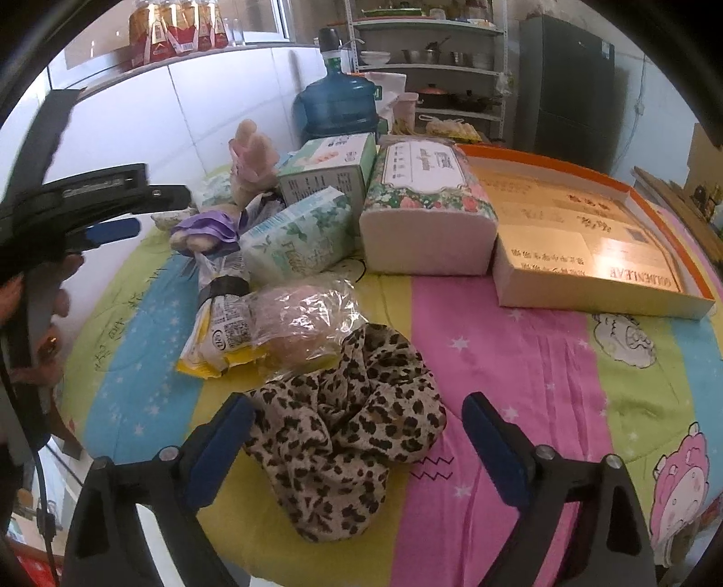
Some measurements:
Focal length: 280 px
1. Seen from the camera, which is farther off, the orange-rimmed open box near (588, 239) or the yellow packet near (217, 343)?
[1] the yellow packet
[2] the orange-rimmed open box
2
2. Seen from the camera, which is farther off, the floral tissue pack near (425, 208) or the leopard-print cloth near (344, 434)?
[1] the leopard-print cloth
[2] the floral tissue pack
2
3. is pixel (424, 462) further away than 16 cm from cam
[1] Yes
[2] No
2
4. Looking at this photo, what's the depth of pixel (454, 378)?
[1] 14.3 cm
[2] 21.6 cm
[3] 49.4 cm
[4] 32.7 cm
1
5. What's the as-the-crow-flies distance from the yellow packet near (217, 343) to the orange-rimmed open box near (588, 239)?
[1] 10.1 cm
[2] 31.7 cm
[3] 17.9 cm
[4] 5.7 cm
2
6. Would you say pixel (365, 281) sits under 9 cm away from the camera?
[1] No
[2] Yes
1
